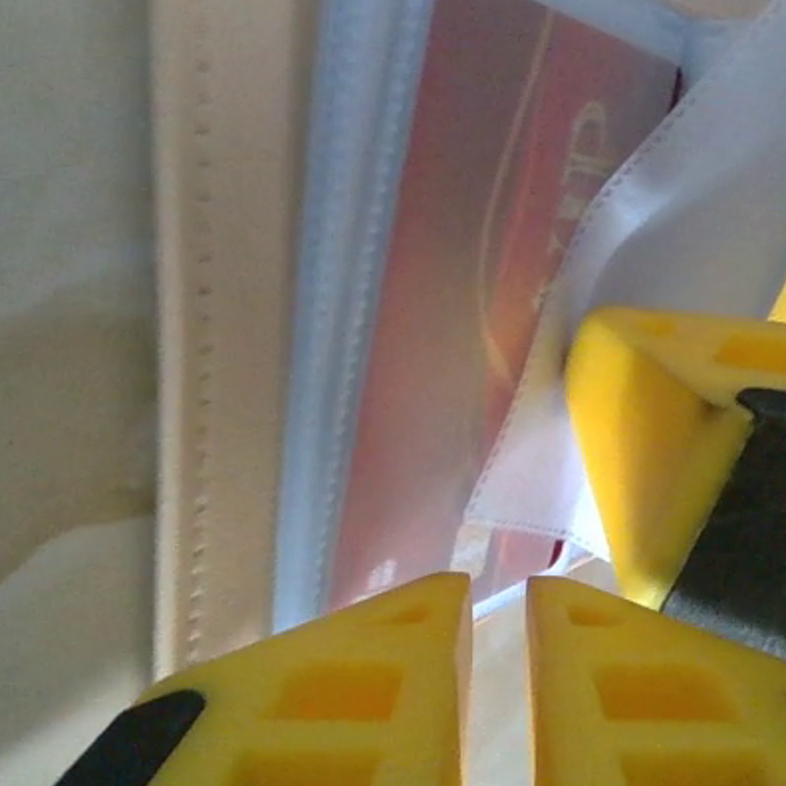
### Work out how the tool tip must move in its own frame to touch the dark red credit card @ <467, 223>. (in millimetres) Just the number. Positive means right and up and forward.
(-4, 40, 26)

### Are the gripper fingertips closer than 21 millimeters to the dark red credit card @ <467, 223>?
no

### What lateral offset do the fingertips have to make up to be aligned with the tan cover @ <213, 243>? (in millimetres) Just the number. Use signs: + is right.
-30

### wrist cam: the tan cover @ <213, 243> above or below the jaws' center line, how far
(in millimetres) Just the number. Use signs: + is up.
45

